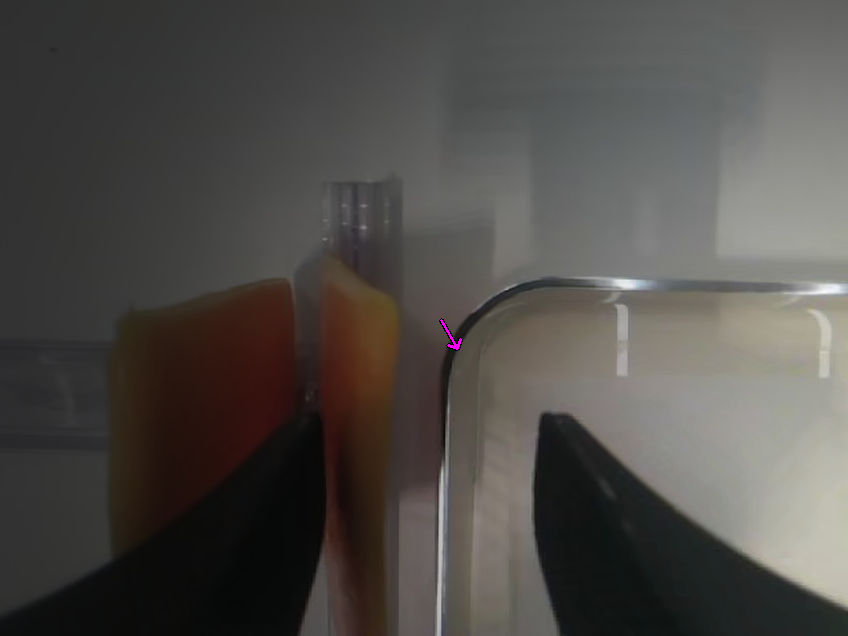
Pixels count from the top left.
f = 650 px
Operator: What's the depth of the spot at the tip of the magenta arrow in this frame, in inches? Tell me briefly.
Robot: Maybe 8 in.
